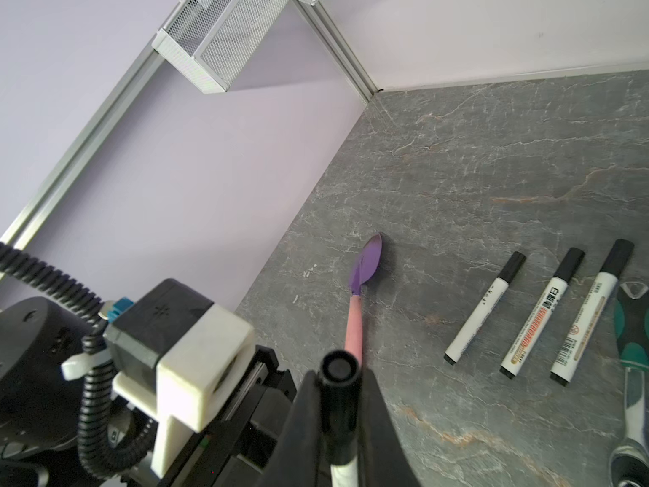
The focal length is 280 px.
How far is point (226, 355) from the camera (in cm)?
10.5
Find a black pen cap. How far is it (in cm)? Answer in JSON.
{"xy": [569, 264], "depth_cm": 27.9}
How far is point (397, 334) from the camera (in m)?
0.370
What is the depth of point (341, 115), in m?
0.697
